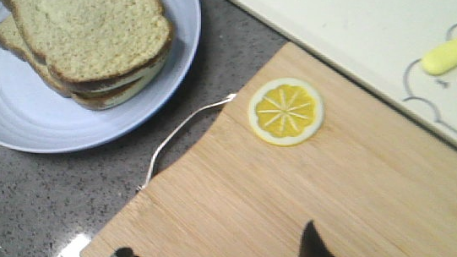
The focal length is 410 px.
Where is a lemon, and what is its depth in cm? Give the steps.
Pixel: (286, 106)
Endpoints: (250, 123), (321, 99)
Span in pixels = √((321 − 250)² + (123 − 99)²) = 75 px
Actual span ≈ 5.9 cm
Depth = focal length × actual span ÷ span in pixels = 410 × 5.9 ÷ 75 = 32.3 cm
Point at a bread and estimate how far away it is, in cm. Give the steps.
Pixel: (93, 23)
Endpoints: (19, 30), (172, 30)
Span in pixels = 172 − 19 = 153 px
Actual span ≈ 11.7 cm
Depth = focal length × actual span ÷ span in pixels = 410 × 11.7 ÷ 153 = 31.4 cm
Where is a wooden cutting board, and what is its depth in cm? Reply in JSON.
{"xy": [392, 198], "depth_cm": 29.7}
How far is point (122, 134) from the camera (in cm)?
32.0
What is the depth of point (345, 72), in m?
0.344
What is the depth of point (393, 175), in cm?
30.3
